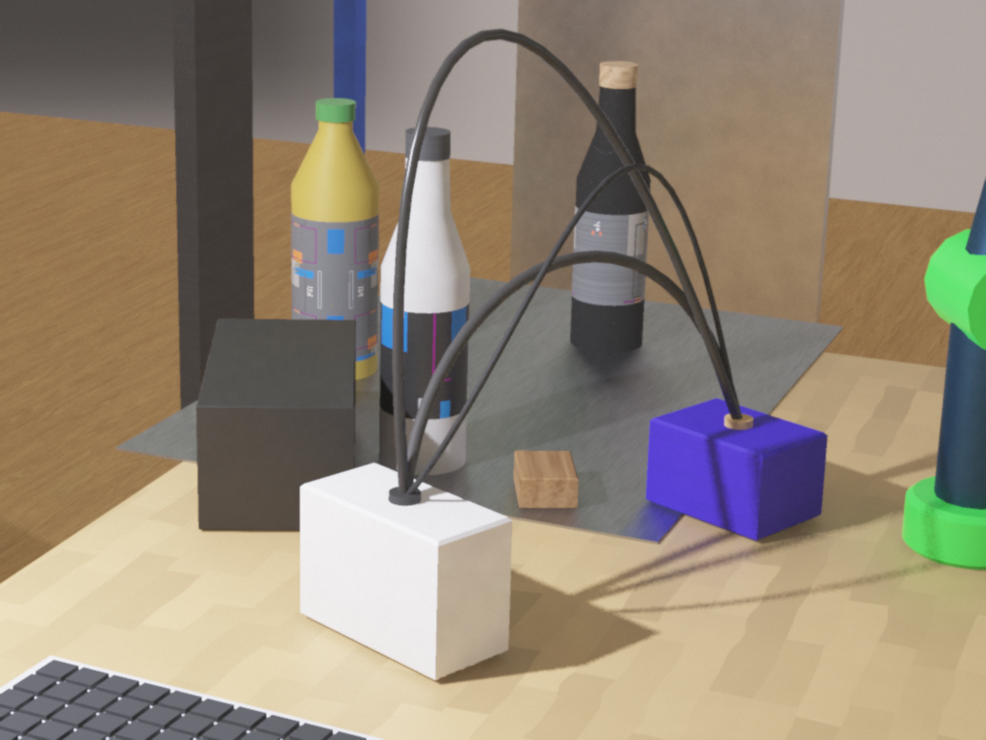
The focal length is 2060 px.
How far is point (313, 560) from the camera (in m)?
1.165
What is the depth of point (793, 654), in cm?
115.7
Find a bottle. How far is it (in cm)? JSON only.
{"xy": [428, 312], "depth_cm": 137.0}
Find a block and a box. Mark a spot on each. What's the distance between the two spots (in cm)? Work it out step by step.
Block: at (545, 480), depth ~ 134.6 cm
Box: at (272, 418), depth ~ 128.2 cm
Gap across the image ~ 17.6 cm
Depth gap = 134.6 - 128.2 = 6.4 cm
Total distance = sqrt(gap across the image**2 + depth gap**2) = sqrt(17.6**2 + 6.4**2) = 18.7 cm
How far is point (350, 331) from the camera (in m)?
1.435
